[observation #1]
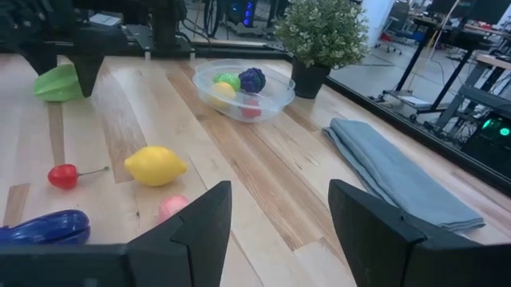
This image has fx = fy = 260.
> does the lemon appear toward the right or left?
Left
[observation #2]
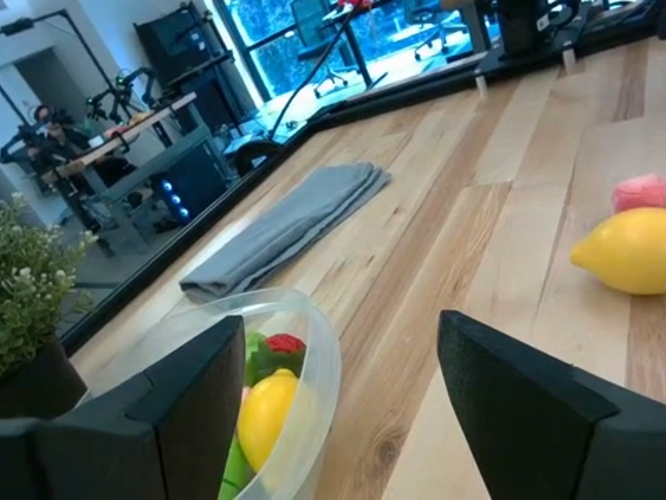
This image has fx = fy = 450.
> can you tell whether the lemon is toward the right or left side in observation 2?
Right
